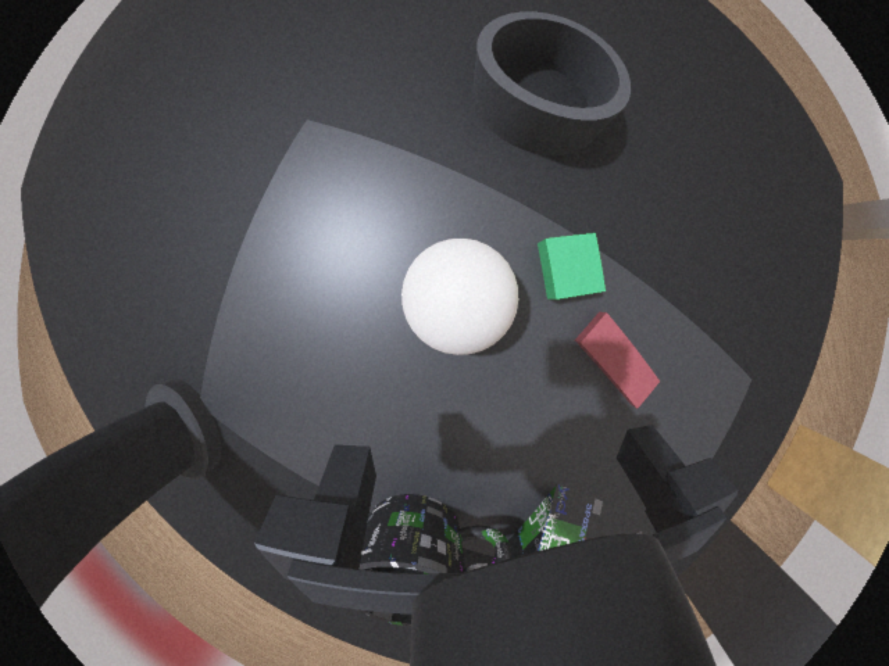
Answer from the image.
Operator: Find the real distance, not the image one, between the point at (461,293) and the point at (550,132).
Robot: about 10.9 centimeters
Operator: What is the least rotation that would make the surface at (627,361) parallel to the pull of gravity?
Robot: about 90°
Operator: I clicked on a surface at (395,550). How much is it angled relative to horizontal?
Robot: about 87°
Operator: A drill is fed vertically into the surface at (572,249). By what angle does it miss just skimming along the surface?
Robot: about 90°
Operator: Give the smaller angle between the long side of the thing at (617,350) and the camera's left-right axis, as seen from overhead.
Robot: about 43°
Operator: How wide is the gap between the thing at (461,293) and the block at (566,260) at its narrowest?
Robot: about 2.5 centimeters
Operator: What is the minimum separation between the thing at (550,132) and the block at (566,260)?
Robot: about 5.7 centimeters
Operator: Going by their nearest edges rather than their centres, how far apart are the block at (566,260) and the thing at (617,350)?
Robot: about 1.4 centimeters
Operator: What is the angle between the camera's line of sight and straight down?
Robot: about 7°
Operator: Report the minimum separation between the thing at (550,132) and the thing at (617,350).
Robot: about 10.4 centimeters
